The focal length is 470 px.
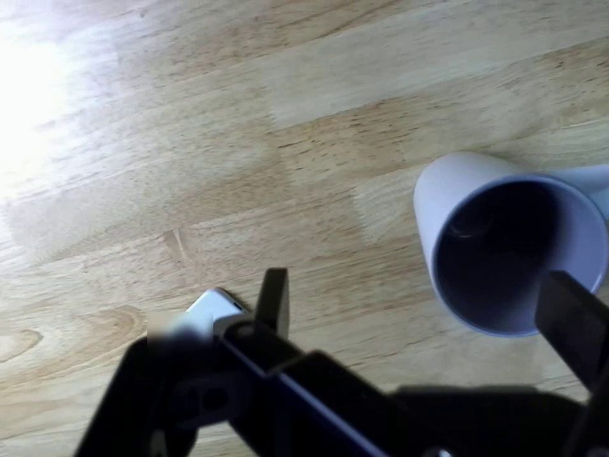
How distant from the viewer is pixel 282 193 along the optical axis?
351 millimetres

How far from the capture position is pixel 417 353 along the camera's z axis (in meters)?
0.381

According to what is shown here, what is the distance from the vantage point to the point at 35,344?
41.5cm

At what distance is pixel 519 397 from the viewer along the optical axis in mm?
93

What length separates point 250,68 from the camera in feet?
1.071

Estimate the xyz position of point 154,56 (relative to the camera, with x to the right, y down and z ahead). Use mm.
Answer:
(-104, -120, 331)

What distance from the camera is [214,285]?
38.0 cm

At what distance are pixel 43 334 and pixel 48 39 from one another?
24.0cm

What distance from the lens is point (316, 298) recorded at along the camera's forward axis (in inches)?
14.75

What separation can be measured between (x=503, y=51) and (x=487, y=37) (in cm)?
1.4

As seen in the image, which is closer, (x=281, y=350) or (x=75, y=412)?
(x=281, y=350)

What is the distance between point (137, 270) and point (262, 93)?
17.5 centimetres

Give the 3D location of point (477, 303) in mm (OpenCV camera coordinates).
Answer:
(95, 41, 251)

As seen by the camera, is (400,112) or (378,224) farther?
(378,224)

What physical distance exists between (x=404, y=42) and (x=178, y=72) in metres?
0.158

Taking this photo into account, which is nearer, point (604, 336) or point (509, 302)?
point (604, 336)

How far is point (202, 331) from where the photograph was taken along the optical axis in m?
0.383

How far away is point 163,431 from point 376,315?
300 mm

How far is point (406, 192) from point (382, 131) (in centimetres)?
4.8

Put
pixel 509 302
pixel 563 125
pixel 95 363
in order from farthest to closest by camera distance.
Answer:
pixel 95 363 → pixel 563 125 → pixel 509 302

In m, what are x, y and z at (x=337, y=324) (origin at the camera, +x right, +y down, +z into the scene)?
(0.027, 0.078, 0.380)

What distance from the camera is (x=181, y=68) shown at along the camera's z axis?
331 millimetres

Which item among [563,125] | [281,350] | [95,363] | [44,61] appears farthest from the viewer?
[95,363]
